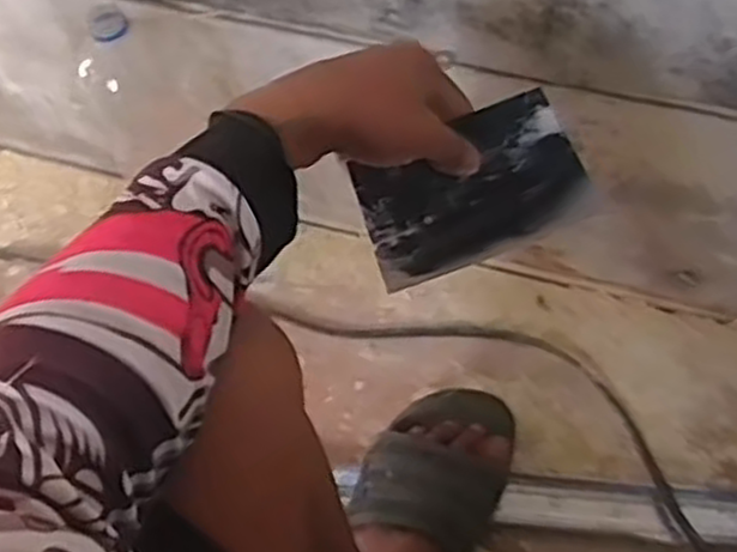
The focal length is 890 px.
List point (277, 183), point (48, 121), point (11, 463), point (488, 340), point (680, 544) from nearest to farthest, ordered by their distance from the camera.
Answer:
1. point (11, 463)
2. point (277, 183)
3. point (680, 544)
4. point (488, 340)
5. point (48, 121)

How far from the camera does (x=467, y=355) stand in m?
0.91

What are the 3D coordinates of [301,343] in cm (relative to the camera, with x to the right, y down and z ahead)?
(-6.8, 6.7, 92.1)

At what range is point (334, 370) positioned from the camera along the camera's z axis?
3.013ft

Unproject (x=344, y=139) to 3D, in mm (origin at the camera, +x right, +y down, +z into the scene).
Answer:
(-12, -71, 455)

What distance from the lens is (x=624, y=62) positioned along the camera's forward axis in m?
0.64

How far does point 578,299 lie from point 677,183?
195 millimetres

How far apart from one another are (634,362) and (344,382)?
29.1 cm

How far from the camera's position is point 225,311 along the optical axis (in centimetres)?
37.3

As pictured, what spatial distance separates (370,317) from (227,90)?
0.888 feet

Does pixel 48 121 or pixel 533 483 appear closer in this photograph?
pixel 533 483

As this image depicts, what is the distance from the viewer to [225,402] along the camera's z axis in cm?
38.7

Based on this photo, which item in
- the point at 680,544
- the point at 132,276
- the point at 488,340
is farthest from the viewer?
the point at 488,340

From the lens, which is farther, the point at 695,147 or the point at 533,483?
the point at 533,483

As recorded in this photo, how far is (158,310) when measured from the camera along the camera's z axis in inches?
13.41

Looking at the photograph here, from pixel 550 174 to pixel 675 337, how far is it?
42.0 cm

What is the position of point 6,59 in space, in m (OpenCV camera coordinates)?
(-0.376, -0.227, 0.922)

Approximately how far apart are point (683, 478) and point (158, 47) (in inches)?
24.67

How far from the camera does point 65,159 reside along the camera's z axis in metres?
1.06

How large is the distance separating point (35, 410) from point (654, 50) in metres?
0.49

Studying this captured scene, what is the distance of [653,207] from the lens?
78.9cm

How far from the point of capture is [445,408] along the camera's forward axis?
864mm

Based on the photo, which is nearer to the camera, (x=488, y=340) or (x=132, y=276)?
(x=132, y=276)
